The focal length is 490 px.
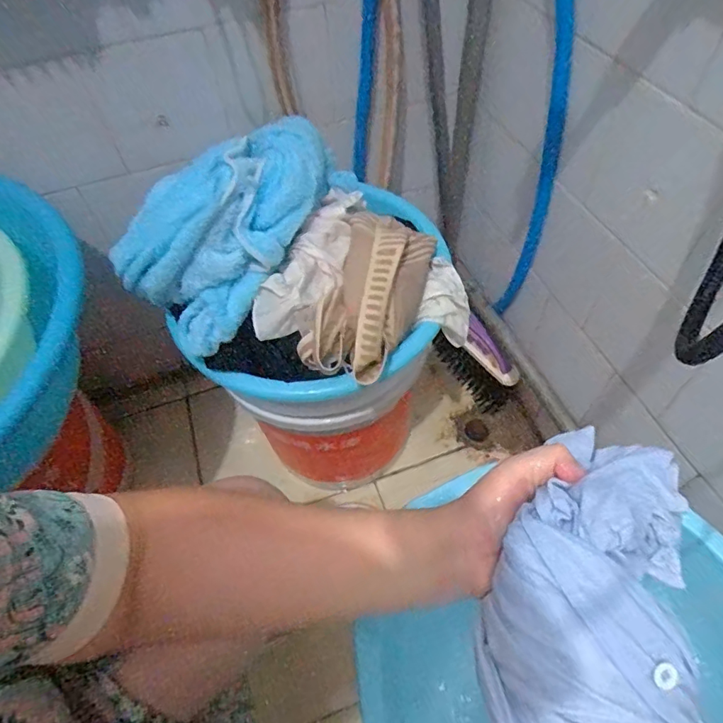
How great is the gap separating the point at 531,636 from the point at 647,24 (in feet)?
1.669

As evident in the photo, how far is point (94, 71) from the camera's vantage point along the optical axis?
0.579 metres

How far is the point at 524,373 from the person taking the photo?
2.738ft

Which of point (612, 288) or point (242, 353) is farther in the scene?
point (612, 288)

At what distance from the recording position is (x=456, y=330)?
553 mm

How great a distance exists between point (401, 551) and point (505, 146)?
639mm

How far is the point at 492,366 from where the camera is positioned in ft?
2.893

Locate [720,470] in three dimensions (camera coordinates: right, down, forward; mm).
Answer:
(384, 116, 521)

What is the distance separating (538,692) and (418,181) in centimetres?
73.9

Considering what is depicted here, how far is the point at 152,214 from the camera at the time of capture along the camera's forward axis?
0.483m

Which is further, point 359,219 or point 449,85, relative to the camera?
point 449,85

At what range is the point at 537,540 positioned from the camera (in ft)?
0.878

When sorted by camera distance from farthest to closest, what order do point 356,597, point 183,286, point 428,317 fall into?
point 428,317 → point 183,286 → point 356,597

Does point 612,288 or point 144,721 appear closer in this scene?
point 144,721

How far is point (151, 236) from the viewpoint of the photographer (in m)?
0.465

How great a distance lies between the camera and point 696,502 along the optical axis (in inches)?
22.34

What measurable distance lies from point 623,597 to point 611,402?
43.3 centimetres

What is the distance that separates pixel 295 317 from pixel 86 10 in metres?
0.347

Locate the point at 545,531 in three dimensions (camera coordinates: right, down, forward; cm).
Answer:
(10.1, 9.4, 26.8)

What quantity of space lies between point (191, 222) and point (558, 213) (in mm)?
454

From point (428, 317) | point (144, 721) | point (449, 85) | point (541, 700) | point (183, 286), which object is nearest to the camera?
point (541, 700)

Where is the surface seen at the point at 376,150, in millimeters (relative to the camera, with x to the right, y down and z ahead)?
(23, -321, 741)

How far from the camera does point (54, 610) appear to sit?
0.811ft
